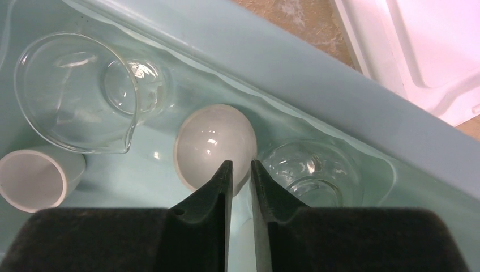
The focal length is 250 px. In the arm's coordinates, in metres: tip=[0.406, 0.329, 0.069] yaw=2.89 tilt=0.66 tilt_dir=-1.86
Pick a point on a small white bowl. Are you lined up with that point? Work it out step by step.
Small white bowl: at (215, 140)
Going straight down, the gripper lands at: (241, 160)
Gap right in the picture ≈ -0.017 m
Gap up in the picture ≈ 0.011 m
Picture right, in the arm's axes = (cos(yaw), sin(yaw)) = (cos(2.89), sin(2.89)) = (-0.969, 0.249)
Picture up, in the arm's axes = (-sin(yaw), cos(yaw)) = (-0.249, -0.969)
Move = gap right * picture right + gap up * picture up = -0.017 * (-0.969, 0.249) + 0.011 * (-0.249, -0.969) = (0.014, -0.015) m
Goal = tip + move = (0.406, 0.329) + (0.014, -0.015) = (0.420, 0.314) m
Length of the move = sqrt(0.014^2 + (-0.015)^2) = 0.021 m
Lined up (within 0.02 m)? 0.021 >= 0.02, so no
